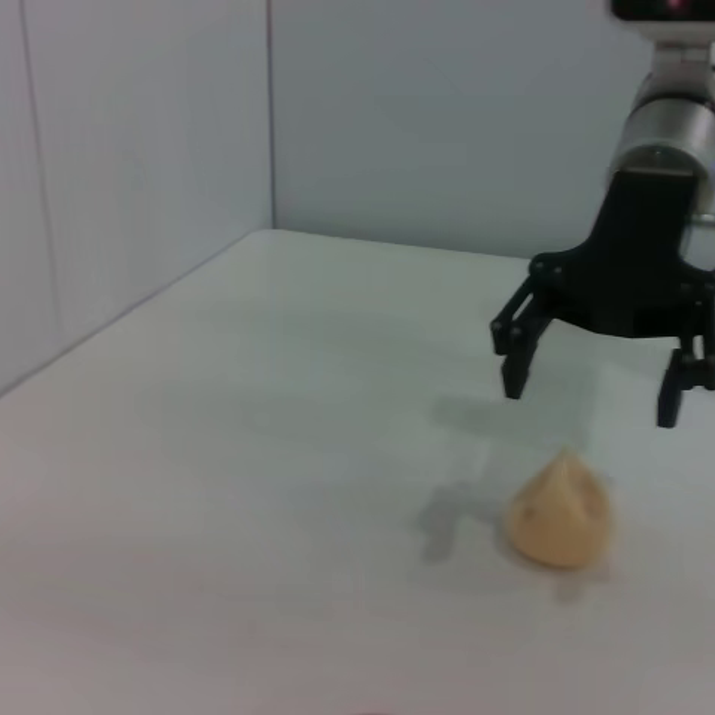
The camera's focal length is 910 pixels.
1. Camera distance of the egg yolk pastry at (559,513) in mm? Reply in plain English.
456 mm.
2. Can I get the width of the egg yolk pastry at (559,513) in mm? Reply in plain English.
I'd estimate 56 mm.
